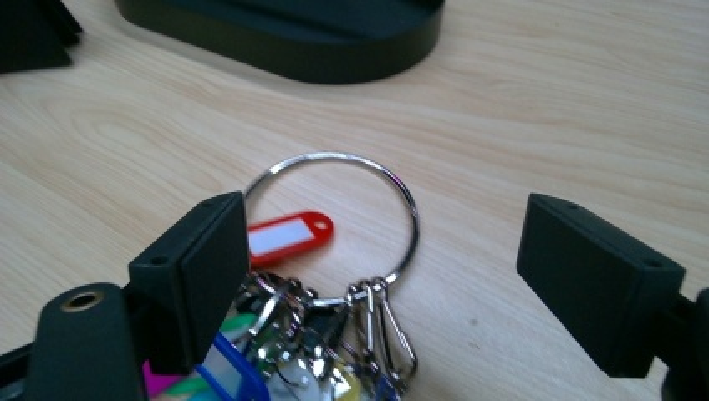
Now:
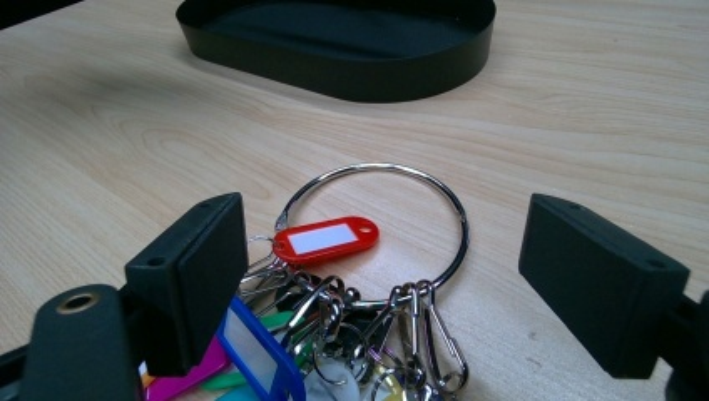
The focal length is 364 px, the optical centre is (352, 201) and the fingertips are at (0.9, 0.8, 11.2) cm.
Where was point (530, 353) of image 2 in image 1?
[471, 338]
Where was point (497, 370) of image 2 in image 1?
[442, 355]
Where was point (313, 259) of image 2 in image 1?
[271, 258]
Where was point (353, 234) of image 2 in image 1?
[309, 230]
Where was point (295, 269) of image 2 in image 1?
[252, 269]
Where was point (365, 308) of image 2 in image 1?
[323, 307]
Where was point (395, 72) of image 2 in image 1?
[348, 55]
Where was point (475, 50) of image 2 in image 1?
[429, 32]
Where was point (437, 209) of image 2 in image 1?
[389, 201]
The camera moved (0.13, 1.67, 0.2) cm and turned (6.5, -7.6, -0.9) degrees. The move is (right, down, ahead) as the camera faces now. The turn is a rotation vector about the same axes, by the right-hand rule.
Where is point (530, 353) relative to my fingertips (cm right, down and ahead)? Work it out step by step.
In image 1: (471, 338)
Lens distortion: small
With the camera's turn undone = (471, 338) rotated by (-6.5, 7.6, 0.9) degrees = (533, 400)
Parallax in y = 400 - 353 = 47 px
Pixels from centre = 400 - 201 = 199 px
Depth = (focal length · move down - pixels from centre · move ahead) / parallax = (364 · 1.67 - 199 · 0.2) / 47 = (607.88 - 39.8) / 47 = 568.08 / 47 = 12.1 cm
Right of the camera = (x - centre x) · depth / focal length = (530 - 352) · 12.1 / 364 = 5.9 cm
Down from the camera = (y - centre y) · depth / focal length = (353 - 201) · 12.1 / 364 = 5.1 cm
From the fingertips = (right, down, depth) - fingertips = (5.9, 5.1, 12.1) - (0.9, 0.8, 11.2) = (5.0, 4.3, 0.9) cm
If I closed now, would that point be between the fingertips? no
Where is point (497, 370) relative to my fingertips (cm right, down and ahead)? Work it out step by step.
In image 1: (442, 355)
Lens distortion: small
With the camera's turn undone = (442, 355) rotated by (-6.5, 7.6, 0.9) degrees = (499, 417)
Parallax in y = 417 - 370 = 47 px
Pixels from centre = 417 - 201 = 216 px
Depth = (focal length · move down - pixels from centre · move ahead) / parallax = (364 · 1.67 - 216 · 0.2) / 47 = (607.88 - 43.2) / 47 = 564.68 / 47 = 12.0 cm
Right of the camera = (x - centre x) · depth / focal length = (497 - 352) · 12.0 / 364 = 4.8 cm
Down from the camera = (y - centre y) · depth / focal length = (370 - 201) · 12.0 / 364 = 5.6 cm
From the fingertips = (right, down, depth) - fingertips = (4.8, 5.6, 12.0) - (0.9, 0.8, 11.2) = (3.9, 4.8, 0.8) cm
If I closed now, would that point be between the fingertips? no
